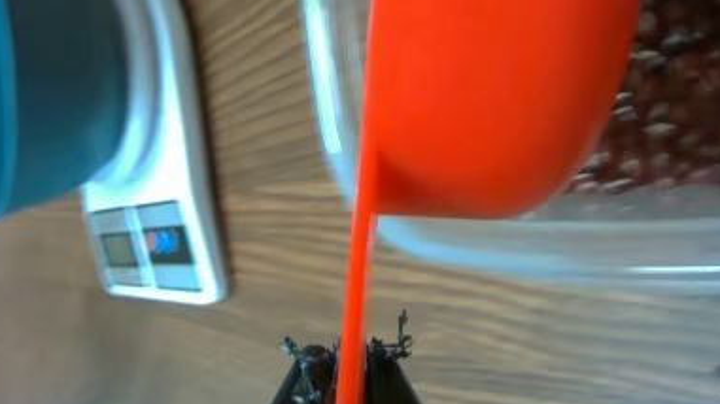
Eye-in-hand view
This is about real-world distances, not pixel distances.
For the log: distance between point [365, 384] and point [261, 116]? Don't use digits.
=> twenty-five centimetres
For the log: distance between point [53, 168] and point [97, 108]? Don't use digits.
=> four centimetres
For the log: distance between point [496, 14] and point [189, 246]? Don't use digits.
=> twenty-nine centimetres
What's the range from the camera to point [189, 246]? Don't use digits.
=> thirty-five centimetres
